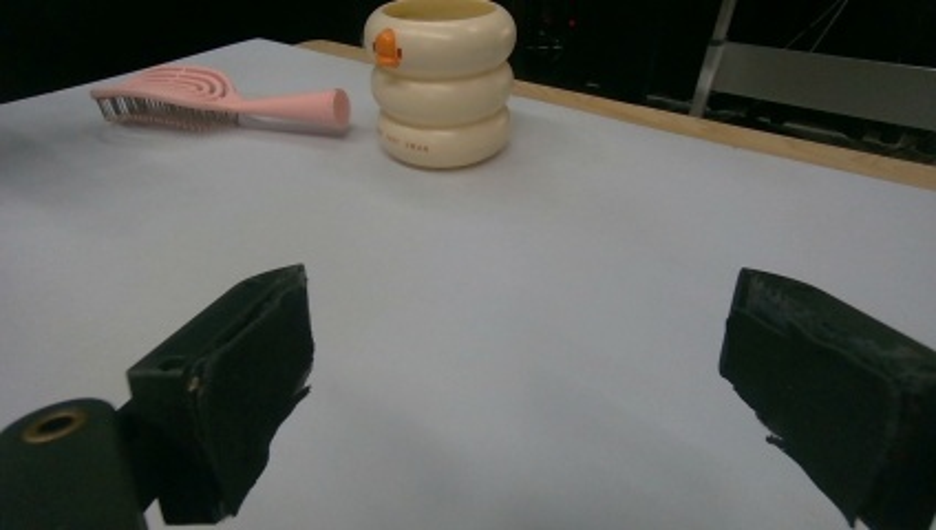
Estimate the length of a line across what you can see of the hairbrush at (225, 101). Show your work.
Actual size ≈ 21.9 cm
Endpoints: (91, 91), (349, 111)
Size in pixels = √((349 - 91)² + (111 - 91)²) = 259 px
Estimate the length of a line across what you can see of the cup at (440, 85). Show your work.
Actual size ≈ 9.5 cm
Endpoints: (371, 85), (511, 85)
Size in pixels = 511 - 371 = 140 px
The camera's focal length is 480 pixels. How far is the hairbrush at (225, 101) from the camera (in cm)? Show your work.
Depth = focal length × actual size / size in pixels = 480 × 21.9 / 259 = 40.6 cm
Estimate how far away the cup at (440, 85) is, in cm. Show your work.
Depth = focal length × actual size / size in pixels = 480 × 9.5 / 140 = 32.6 cm
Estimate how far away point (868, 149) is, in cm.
167.0
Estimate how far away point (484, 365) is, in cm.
21.0
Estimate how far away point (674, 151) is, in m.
0.37
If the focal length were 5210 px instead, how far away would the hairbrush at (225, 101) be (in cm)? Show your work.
Depth = focal length × actual size / size in pixels = 5210 × 21.9 / 259 = 440.5 cm
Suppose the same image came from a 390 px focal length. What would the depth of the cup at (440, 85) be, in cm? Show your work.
Depth = focal length × actual size / size in pixels = 390 × 9.5 / 140 = 26.5 cm
